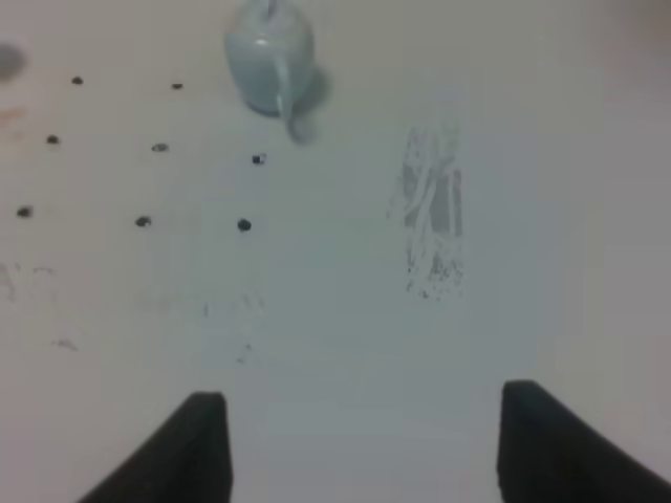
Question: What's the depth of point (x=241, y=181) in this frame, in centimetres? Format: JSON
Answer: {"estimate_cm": 48.2}

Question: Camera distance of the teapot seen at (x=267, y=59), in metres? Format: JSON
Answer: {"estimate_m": 0.470}

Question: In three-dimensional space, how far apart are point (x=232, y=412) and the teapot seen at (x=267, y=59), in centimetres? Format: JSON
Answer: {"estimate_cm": 25.8}

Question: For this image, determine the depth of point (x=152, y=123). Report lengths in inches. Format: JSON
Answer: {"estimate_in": 20.4}

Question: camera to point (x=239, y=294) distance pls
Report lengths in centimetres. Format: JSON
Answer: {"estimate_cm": 41.9}

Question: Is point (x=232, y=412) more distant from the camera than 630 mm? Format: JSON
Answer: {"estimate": false}

